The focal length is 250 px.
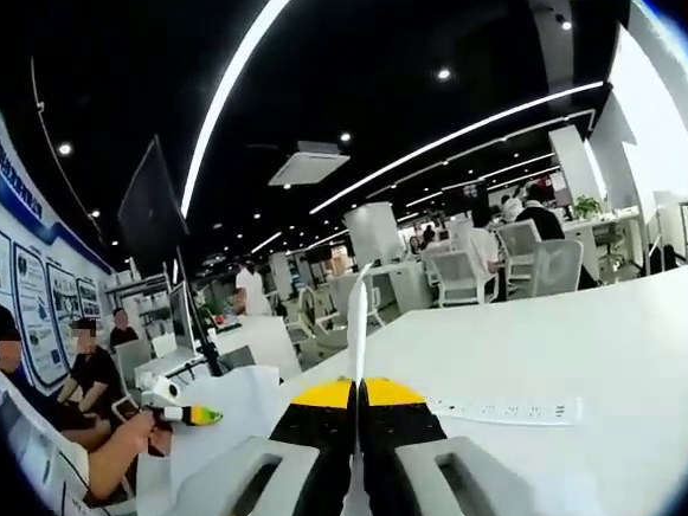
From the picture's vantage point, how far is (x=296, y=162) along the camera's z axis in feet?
10.226

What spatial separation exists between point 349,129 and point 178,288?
3.267m

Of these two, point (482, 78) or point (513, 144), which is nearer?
point (482, 78)

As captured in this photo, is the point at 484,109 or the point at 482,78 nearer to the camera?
the point at 482,78

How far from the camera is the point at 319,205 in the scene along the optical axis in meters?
5.463

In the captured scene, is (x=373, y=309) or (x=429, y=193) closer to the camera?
(x=373, y=309)

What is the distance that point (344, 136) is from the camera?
2.988 meters

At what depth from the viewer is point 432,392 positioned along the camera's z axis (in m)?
0.432

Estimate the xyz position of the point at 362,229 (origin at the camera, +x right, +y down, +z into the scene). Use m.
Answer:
(0.432, -0.669, 5.703)

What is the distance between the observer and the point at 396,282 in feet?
12.224

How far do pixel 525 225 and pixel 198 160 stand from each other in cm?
324.2

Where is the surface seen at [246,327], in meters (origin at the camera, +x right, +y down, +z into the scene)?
(-0.874, 0.610, 2.052)

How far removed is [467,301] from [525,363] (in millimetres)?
1866

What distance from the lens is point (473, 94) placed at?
2.635 meters

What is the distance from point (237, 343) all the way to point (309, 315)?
961 millimetres

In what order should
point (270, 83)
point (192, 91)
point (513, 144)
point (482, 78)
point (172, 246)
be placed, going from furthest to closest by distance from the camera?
point (513, 144)
point (482, 78)
point (270, 83)
point (192, 91)
point (172, 246)

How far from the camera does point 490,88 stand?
96.88 inches

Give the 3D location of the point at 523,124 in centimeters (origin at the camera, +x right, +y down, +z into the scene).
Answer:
(347.0, -268.3, 341.9)

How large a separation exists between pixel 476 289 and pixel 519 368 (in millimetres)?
1846

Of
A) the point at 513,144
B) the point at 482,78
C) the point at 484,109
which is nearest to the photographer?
the point at 482,78

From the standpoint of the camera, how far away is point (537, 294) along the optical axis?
933mm

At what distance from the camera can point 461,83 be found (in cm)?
240.4

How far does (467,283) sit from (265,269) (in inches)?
156.83
